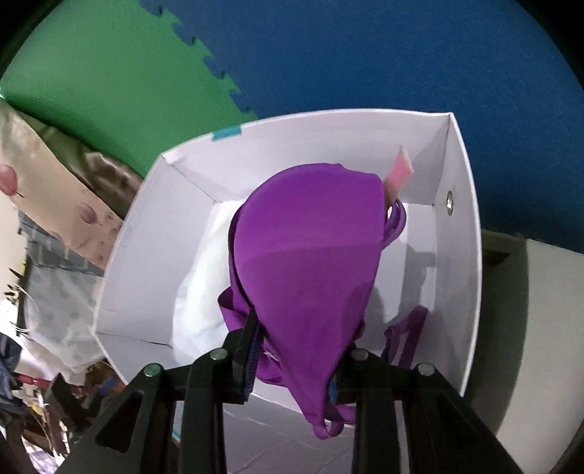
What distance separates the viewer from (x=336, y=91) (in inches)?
9.31

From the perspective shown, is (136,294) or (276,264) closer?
(276,264)

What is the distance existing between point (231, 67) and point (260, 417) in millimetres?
414

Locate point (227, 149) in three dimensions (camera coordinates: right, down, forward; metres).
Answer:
(-0.061, -0.103, 0.204)

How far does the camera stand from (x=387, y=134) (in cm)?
14.0

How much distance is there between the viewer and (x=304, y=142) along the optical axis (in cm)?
17.3

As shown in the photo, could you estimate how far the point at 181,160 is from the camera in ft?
0.77

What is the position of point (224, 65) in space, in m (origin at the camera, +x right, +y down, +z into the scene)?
(-0.092, -0.268, 0.228)

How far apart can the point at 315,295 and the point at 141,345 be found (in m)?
0.24

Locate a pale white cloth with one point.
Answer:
(204, 277)

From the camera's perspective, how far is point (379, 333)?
0.17 m

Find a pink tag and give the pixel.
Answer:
(398, 175)

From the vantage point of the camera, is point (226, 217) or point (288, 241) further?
point (226, 217)

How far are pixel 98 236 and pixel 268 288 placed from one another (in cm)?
79.6

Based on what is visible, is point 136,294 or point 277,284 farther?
point 136,294

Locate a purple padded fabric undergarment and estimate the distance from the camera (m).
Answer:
[310,263], 0.098 m

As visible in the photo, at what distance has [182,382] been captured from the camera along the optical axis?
6.9 cm

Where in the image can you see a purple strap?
[413, 336]

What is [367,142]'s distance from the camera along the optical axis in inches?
6.09

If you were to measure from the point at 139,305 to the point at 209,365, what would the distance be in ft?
0.71

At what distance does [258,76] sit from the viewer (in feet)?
0.79
